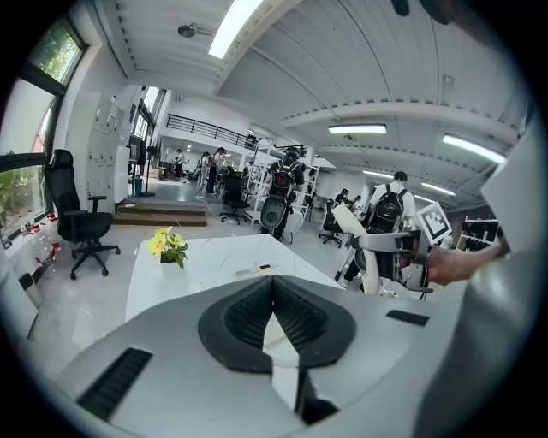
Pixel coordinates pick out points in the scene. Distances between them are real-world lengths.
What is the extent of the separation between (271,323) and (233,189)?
3.017 m

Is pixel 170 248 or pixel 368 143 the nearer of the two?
pixel 170 248

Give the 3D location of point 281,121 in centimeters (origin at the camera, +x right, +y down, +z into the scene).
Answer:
(23.9, -275.0, 319.6)

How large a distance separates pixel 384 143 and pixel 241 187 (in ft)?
13.084

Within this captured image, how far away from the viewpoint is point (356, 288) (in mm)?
1523

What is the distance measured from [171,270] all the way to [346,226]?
48.7 centimetres

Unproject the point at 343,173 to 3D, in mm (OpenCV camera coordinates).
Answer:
(2970, -1835, 4870)

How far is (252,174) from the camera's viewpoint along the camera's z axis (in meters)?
3.305

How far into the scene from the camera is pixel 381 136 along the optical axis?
227.0 centimetres

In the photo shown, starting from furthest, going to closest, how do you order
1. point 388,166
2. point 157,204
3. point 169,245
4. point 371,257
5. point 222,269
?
point 388,166, point 157,204, point 222,269, point 169,245, point 371,257

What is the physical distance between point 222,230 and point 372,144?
4.491 meters

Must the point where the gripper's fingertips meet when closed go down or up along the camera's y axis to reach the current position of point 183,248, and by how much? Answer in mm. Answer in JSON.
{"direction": "down", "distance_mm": 40}

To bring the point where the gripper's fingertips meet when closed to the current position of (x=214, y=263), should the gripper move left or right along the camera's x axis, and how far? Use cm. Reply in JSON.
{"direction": "left", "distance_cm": 23.6}

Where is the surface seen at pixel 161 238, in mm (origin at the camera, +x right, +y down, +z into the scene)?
(-301, 58, 283)

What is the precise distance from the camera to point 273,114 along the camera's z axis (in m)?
2.911

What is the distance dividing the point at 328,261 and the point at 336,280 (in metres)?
0.526

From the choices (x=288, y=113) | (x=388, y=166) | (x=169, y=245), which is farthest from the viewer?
(x=388, y=166)

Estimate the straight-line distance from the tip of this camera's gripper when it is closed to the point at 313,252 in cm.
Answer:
256.2

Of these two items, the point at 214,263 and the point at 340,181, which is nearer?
the point at 214,263

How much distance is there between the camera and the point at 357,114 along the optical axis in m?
1.737

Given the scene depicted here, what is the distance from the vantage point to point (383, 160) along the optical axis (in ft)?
11.170

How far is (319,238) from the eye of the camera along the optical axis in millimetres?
3330

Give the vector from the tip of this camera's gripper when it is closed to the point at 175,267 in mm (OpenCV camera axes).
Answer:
(-301, 99, 209)

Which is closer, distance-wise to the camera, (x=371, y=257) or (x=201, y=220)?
(x=371, y=257)

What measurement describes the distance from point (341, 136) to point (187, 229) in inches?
174.75

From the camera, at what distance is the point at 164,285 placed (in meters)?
0.289

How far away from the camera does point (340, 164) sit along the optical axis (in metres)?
4.823
